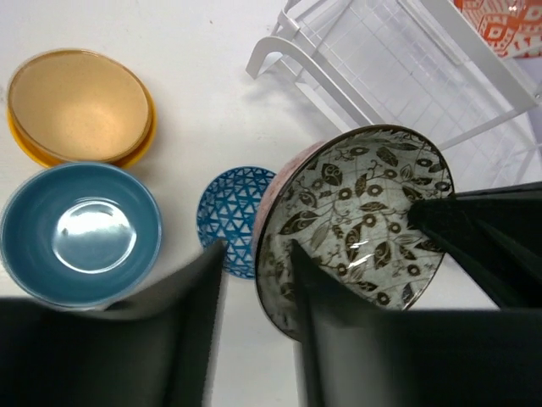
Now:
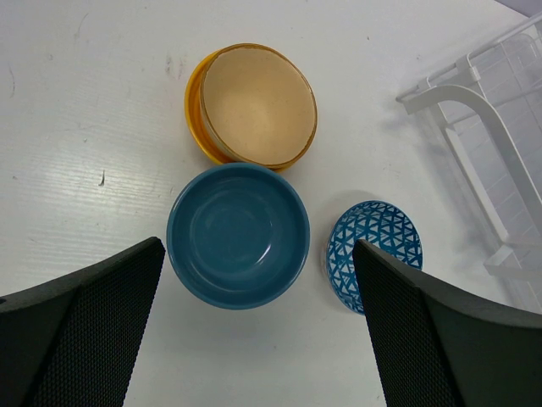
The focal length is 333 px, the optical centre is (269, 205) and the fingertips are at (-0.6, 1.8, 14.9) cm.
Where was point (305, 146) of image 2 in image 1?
[144, 130]
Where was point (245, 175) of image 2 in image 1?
[77, 175]
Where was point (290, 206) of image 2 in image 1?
[135, 192]
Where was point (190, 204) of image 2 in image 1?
[28, 221]
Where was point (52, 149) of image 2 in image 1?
out of view
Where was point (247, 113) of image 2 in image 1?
[93, 119]
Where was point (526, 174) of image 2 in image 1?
[351, 103]
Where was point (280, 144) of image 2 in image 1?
[129, 137]
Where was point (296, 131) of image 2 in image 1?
[139, 120]
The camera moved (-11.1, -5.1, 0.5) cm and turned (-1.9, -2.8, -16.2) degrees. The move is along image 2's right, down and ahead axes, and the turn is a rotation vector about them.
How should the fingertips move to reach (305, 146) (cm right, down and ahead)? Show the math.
Same point in image 1: (144, 130)
Lens distortion: small
With the camera's turn undone = (144, 130) rotated by (1.9, 2.8, 16.2) degrees = (188, 90)
Parallax in x = 188 − 305 = -117 px
Pixels from centre = 188 − 269 = -81 px
Depth = (focal length × move right − pixels from centre × move ahead) ÷ parallax = (333 × (-11.1) − (-81) × 0.5) ÷ (-117) = (-3696.3 − (-40.5)) ÷ (-117) = -3655.8 ÷ (-117) = 31.2 cm
Right of the camera = (x − centre x) × depth ÷ focal length = (305 − 269) × 31.2 ÷ 333 = 3.4 cm
Down from the camera = (y − centre y) × depth ÷ focal length = (146 − 205) × 31.2 ÷ 333 = -5.5 cm
Offset = (right, down, depth) − fingertips = (3.4, -5.5, 31.2) − (-0.6, 1.8, 14.9) = (4.0, -7.3, 16.3) cm
Is that point where the fingertips would close? no
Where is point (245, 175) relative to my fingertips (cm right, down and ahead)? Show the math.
Same point in image 1: (77, 175)
Lens distortion: small
With the camera's turn undone = (77, 175) rotated by (1.9, 2.8, 16.2) degrees = (114, 116)
Parallax in x = 114 − 245 = -131 px
Pixels from centre = 114 − 269 = -155 px
Depth = (focal length × move right − pixels from centre × move ahead) ÷ parallax = (333 × (-11.1) − (-155) × 0.5) ÷ (-131) = (-3696.3 − (-77.5)) ÷ (-131) = -3618.8 ÷ (-131) = 27.6 cm
Right of the camera = (x − centre x) × depth ÷ focal length = (245 − 269) × 27.6 ÷ 333 = -2.0 cm
Down from the camera = (y − centre y) × depth ÷ focal length = (175 − 205) × 27.6 ÷ 333 = -2.5 cm
Offset = (right, down, depth) − fingertips = (-2.0, -2.5, 27.6) − (-0.6, 1.8, 14.9) = (-1.4, -4.3, 12.7) cm
Is that point where the fingertips would close? no
